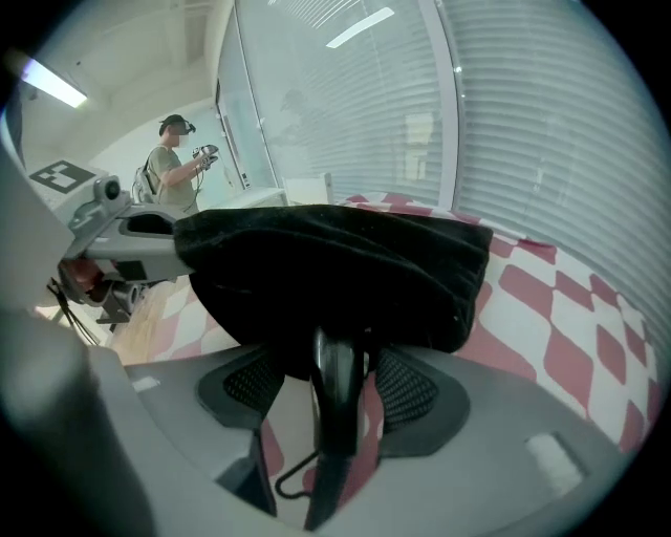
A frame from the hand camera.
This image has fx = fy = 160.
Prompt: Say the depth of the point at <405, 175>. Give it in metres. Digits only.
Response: 0.366

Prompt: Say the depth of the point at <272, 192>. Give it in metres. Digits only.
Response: 0.924

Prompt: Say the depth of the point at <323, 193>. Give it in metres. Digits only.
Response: 0.463

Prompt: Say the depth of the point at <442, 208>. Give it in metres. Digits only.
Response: 0.301

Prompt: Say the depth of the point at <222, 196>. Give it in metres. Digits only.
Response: 2.328

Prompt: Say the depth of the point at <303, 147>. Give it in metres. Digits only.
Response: 0.611

